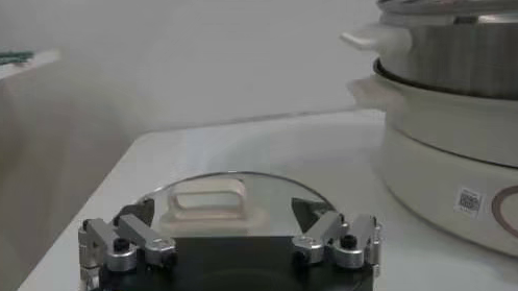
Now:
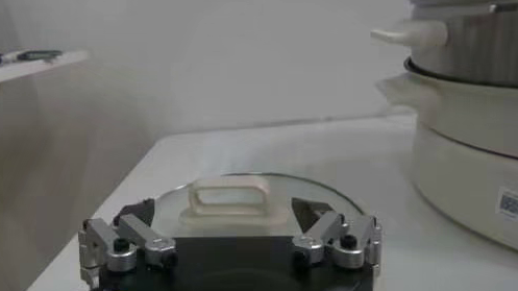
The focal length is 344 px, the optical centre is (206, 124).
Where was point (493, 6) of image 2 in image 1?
[453, 18]
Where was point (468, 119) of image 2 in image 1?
[431, 122]
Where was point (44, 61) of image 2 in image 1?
[14, 64]
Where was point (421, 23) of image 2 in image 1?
[388, 30]
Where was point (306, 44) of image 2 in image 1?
[281, 41]
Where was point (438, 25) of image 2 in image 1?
[403, 33]
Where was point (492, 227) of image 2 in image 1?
[452, 223]
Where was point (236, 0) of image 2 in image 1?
out of view
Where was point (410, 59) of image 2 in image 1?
[378, 61]
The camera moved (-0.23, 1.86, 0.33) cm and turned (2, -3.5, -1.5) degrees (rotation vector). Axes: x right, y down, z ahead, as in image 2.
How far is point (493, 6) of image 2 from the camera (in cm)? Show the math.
In image 1: (453, 18)
Lens distortion: small
Corrected for the turn = (453, 18) rotated by (-2, 3.5, 1.5) degrees = (486, 33)
Shift in y = 33 - 6 = 27 px
Pixels from centre = 33 - 124 = -91 px
Depth = (focal length × move down - pixels from centre × move ahead) / shift = (344 × 1.86 - (-91) × 0.33) / 27 = (639.84 - (-30.03)) / 27 = 669.87 / 27 = 24.8 cm
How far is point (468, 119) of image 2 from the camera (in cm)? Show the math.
In image 1: (431, 122)
Lens distortion: small
Corrected for the turn = (431, 122) rotated by (-2, 3.5, 1.5) degrees = (462, 141)
Shift in y = 141 - 119 = 22 px
Pixels from centre = 141 - 124 = 17 px
Depth = (focal length × move down - pixels from centre × move ahead) / shift = (344 × 1.86 - 17 × 0.33) / 22 = (639.84 - 5.61) / 22 = 634.23 / 22 = 28.8 cm
